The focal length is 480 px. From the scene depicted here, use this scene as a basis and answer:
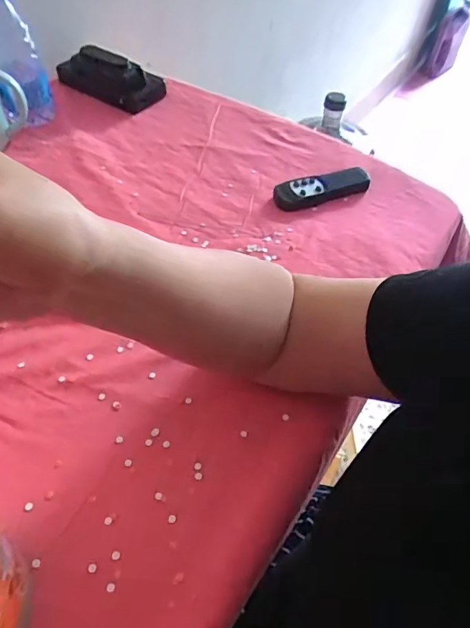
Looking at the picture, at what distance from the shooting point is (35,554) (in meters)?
0.321

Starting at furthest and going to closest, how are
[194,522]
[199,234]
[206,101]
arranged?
[206,101] → [199,234] → [194,522]

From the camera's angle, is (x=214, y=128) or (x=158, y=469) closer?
(x=158, y=469)

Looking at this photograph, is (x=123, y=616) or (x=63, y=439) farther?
(x=63, y=439)

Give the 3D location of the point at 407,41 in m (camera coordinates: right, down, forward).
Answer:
(0.841, -1.328, 2.343)

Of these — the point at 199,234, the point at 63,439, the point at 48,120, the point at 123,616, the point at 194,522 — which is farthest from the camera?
the point at 48,120

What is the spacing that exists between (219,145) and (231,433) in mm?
402

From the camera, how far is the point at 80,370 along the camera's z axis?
1.321ft

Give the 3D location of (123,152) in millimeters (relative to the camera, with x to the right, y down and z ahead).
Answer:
(-140, -202, 600)

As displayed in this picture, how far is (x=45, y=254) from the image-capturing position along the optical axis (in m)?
0.174

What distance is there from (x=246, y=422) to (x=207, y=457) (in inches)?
1.64

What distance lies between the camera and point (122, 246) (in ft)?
0.719

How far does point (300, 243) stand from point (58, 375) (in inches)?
10.57

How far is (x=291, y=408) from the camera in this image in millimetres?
392

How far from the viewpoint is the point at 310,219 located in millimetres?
534

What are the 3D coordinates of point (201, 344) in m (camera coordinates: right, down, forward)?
(-0.022, 0.019, 0.312)

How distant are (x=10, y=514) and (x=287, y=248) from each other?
335 millimetres

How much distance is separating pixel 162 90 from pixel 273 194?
266 mm

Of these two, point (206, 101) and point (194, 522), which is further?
point (206, 101)

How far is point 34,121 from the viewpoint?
628mm

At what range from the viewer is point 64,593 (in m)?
0.309

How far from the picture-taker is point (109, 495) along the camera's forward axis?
0.346 m

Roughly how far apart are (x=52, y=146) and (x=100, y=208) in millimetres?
127
